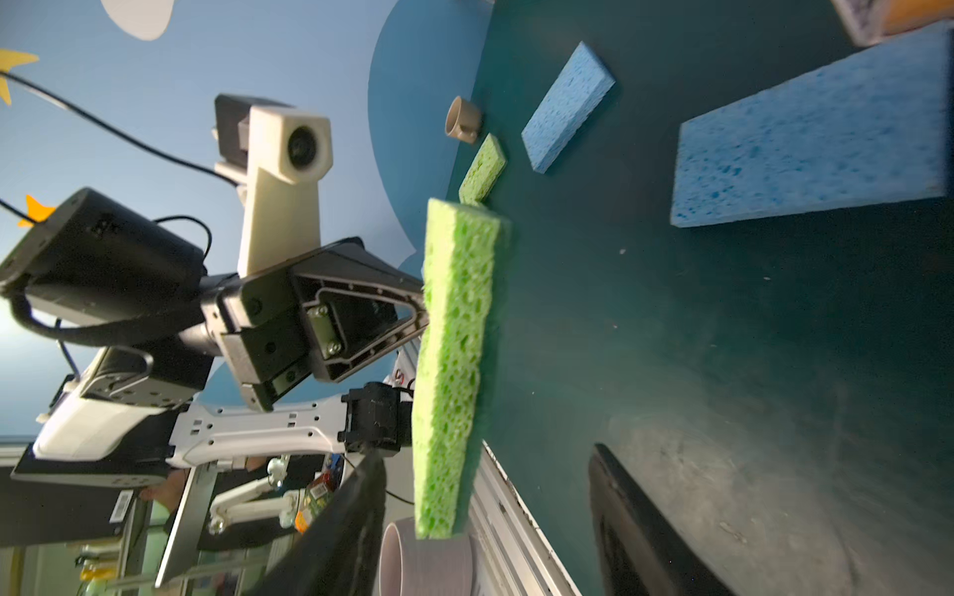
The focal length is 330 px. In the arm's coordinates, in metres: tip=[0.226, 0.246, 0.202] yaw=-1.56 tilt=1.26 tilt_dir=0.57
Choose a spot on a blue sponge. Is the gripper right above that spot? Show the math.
Blue sponge: at (584, 81)
Where the gripper would land: (775, 454)
Error right in the picture ≈ -0.049 m
Error up in the picture ≈ 0.339 m
Picture right, in the arm's axes = (cos(yaw), sin(yaw)) = (cos(-1.56), sin(-1.56)) = (0.011, -1.000)
Picture up, in the arm's axes = (-sin(yaw), cos(yaw)) = (1.000, 0.011)
Move = error right × picture right + error up × picture up = -0.049 × (0.011, -1.000) + 0.339 × (1.000, 0.011) = (0.338, 0.053) m
Goal = tip + move = (0.226, 0.246) + (0.338, 0.053) = (0.564, 0.299) m
Length of the move = √(0.338² + 0.053²) = 0.342 m
Lined up (within 0.02 m)? 0.342 ≥ 0.02, so no
